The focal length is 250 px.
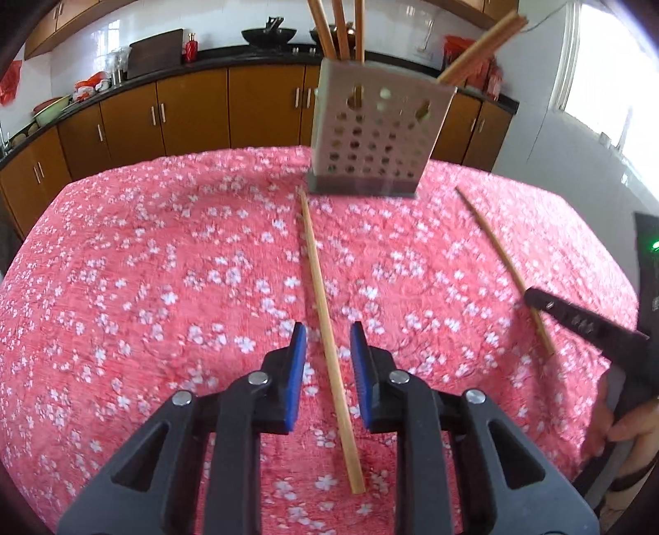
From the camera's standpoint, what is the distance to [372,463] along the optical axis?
103 millimetres

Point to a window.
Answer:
(609, 74)

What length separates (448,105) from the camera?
192mm

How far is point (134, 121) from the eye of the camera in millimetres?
851

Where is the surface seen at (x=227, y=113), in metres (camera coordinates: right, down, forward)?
(-0.507, -0.781, 1.026)

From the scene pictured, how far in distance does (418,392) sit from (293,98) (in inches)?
53.10

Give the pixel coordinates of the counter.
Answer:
(123, 84)

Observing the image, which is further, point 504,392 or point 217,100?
point 217,100

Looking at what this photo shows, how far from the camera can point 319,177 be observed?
24.9 centimetres

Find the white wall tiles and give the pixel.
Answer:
[231, 24]

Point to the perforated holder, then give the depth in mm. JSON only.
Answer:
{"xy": [370, 139], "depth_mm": 220}

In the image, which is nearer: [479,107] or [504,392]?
[504,392]

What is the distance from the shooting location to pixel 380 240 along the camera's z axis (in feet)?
0.726

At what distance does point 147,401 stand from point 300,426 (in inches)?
3.64

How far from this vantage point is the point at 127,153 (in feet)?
3.166

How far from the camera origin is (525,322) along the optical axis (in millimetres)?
176

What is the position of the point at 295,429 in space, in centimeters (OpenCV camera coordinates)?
(-1.7, 8.5, 11.3)

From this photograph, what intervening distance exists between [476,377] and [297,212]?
207mm

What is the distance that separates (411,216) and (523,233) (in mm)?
193

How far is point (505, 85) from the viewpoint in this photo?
1.196 metres

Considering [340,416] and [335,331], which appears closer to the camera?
[340,416]
